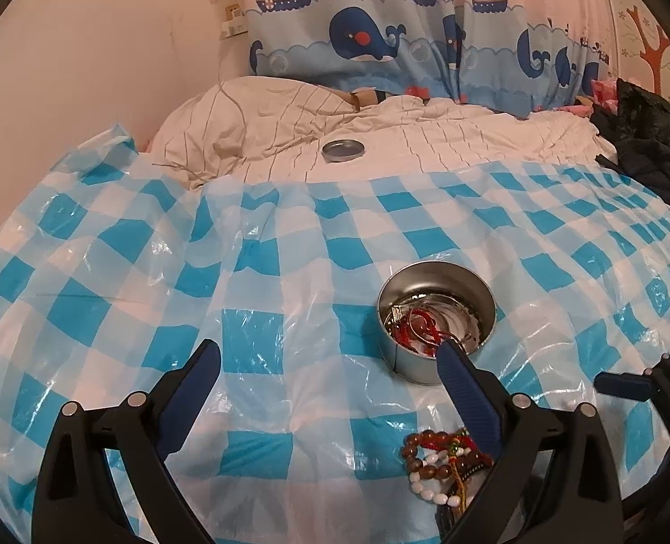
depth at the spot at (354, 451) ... 17.0 centimeters
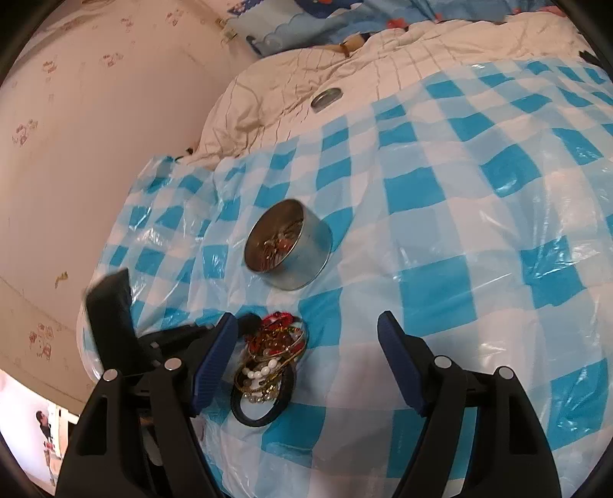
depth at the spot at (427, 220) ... 17.9 centimeters
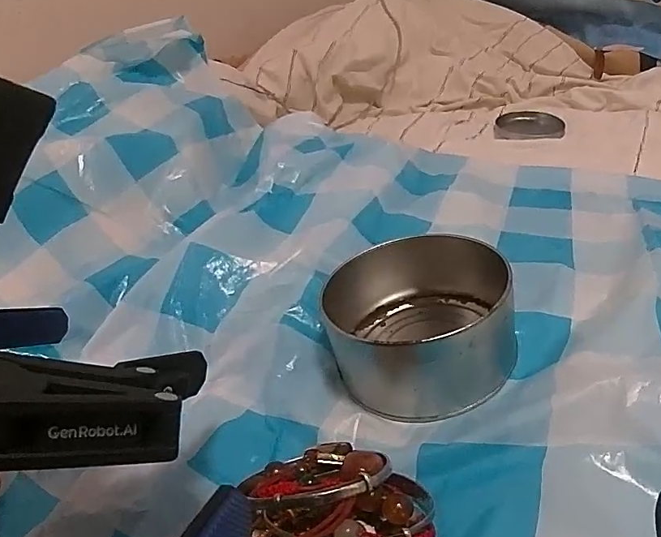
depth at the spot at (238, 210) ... 41.0 centimeters
